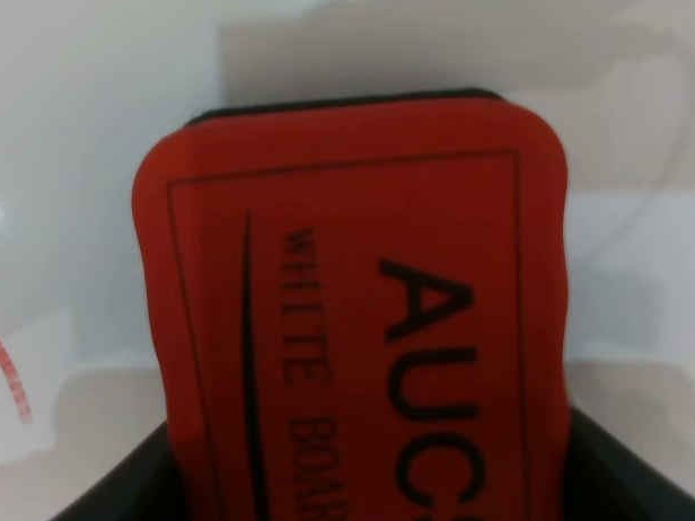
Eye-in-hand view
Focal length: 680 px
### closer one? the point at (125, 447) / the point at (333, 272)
Of the point at (125, 447) and the point at (333, 272), the lower depth value goes to the point at (333, 272).

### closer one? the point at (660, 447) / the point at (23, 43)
Of the point at (660, 447) and the point at (23, 43), the lower depth value goes to the point at (23, 43).

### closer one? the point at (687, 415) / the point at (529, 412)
Of the point at (687, 415) and the point at (529, 412), the lower depth value goes to the point at (529, 412).

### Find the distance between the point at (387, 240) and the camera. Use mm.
Along the camera's viewing axis, the point at (387, 240) is 82 mm out.

